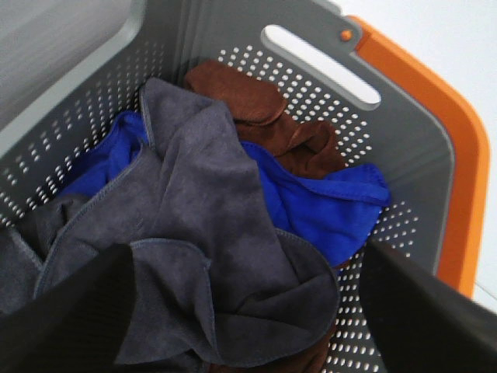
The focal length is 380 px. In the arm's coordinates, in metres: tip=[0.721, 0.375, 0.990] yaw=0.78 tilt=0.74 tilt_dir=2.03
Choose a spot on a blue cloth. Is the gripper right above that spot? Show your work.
Blue cloth: at (334, 210)
Going straight down, the gripper lands at: (174, 287)
Gap right in the image ≈ 0.137 m
Gap up in the image ≈ 0.067 m
Image right, in the arm's axes = (cos(yaw), sin(yaw)) = (cos(0.78), sin(0.78)) = (0.711, 0.703)
Image up, in the arm's axes = (-sin(yaw), cos(yaw)) = (-0.703, 0.711)
Move = gap right · image right + gap up · image up = 0.137 · (0.711, 0.703) + 0.067 · (-0.703, 0.711) = (0.050, 0.144) m
New position = tip + move = (0.721, 0.375) + (0.050, 0.144) = (0.771, 0.519) m
Length of the move = √(0.050² + 0.144²) = 0.152 m
Lined up (within 0.02 m)? 0.152 ≥ 0.02, so no
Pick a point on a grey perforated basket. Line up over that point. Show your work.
Grey perforated basket: at (166, 36)
Going straight down, the gripper lands at: (174, 287)
Gap right in the image ≈ -0.022 m
Gap up in the image ≈ 0.192 m
Image right, in the arm's axes = (cos(yaw), sin(yaw)) = (cos(0.78), sin(0.78)) = (0.711, 0.703)
Image up, in the arm's axes = (-sin(yaw), cos(yaw)) = (-0.703, 0.711)
Move = gap right · image right + gap up · image up = -0.022 · (0.711, 0.703) + 0.192 · (-0.703, 0.711) = (-0.151, 0.121) m
New position = tip + move = (0.721, 0.375) + (-0.151, 0.121) = (0.570, 0.496) m
Length of the move = √((-0.151)² + 0.121²) = 0.193 m
Lined up to begin with (within 0.02 m)? 0.193 ≥ 0.02, so no
